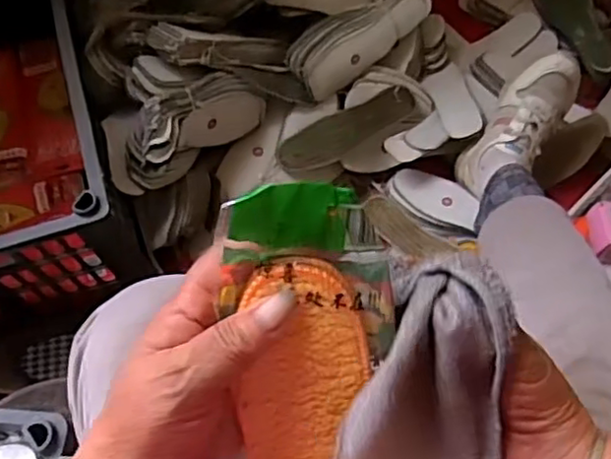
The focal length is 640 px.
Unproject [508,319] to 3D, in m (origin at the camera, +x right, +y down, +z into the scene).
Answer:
(0.093, 0.041, 0.285)

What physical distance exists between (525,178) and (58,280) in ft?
1.970

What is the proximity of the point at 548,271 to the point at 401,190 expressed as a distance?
1.268 feet

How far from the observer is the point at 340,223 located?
0.279 metres

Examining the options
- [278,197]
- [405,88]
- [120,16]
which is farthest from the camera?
[405,88]

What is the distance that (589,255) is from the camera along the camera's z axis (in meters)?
0.632

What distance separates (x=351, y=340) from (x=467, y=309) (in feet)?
0.181

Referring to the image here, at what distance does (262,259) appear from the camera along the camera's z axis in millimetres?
279

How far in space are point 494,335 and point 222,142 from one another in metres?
0.685

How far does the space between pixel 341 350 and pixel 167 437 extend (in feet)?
0.271

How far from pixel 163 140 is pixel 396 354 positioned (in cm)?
57.9

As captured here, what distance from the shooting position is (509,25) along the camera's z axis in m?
1.086

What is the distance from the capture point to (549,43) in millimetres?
1040

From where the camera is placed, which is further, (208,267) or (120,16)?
(120,16)

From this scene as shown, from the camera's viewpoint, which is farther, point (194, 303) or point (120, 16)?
point (120, 16)

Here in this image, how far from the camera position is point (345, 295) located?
0.924ft

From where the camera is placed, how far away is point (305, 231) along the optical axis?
0.274 meters

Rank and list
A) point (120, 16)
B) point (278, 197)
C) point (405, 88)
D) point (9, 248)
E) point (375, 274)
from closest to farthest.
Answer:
point (278, 197), point (375, 274), point (9, 248), point (120, 16), point (405, 88)

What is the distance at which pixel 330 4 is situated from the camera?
999mm

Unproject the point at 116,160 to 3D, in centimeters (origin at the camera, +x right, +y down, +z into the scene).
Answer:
(-23.9, -8.8, 83.9)

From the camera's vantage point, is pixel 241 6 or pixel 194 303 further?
pixel 241 6

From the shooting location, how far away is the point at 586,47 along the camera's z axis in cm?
99.6

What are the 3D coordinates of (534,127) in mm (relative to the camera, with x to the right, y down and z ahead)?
(313, -139, 852)
